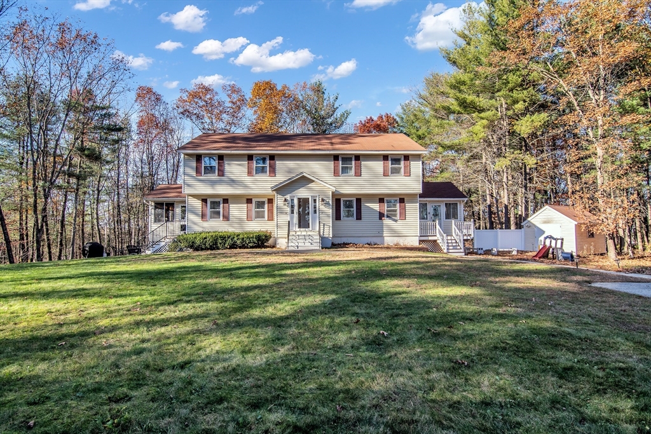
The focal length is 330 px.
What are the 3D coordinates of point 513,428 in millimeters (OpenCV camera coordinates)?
(1420, 1595, 2484)

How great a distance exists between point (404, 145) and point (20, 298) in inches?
724

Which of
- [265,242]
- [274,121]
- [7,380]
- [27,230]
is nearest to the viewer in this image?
[7,380]

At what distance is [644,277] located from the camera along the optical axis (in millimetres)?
9938

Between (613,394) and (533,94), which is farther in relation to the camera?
(533,94)

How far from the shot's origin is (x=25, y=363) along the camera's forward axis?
3.58 metres

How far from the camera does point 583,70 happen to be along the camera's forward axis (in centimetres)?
1511

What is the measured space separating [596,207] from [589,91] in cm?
617

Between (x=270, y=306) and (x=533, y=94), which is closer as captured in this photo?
(x=270, y=306)

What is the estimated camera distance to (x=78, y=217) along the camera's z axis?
25.0 m

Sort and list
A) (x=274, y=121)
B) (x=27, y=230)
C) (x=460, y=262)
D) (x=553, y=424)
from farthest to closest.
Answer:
(x=274, y=121), (x=27, y=230), (x=460, y=262), (x=553, y=424)

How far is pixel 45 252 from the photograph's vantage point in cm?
2497

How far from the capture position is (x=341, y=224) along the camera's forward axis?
63.9 ft

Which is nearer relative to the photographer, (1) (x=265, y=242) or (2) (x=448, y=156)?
(1) (x=265, y=242)

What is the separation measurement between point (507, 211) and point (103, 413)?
2468cm

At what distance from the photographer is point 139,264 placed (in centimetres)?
1116

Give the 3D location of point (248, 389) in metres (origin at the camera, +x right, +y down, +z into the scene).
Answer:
(-0.71, 1.60, 3.04)

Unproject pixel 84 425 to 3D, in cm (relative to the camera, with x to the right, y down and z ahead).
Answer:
(-181, 157, 249)

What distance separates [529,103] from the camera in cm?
2106

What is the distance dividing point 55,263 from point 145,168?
2152cm

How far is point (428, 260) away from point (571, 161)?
11.3 meters

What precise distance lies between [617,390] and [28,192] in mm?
24956

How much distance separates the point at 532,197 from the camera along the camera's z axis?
25625 millimetres
